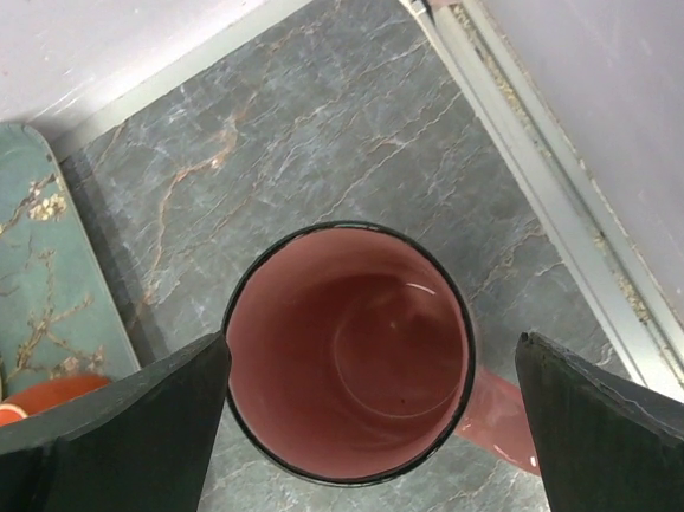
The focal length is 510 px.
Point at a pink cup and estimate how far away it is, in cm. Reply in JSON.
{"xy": [359, 381], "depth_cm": 25.1}
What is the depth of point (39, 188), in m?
0.344
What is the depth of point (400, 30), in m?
0.305
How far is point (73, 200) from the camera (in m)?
0.342
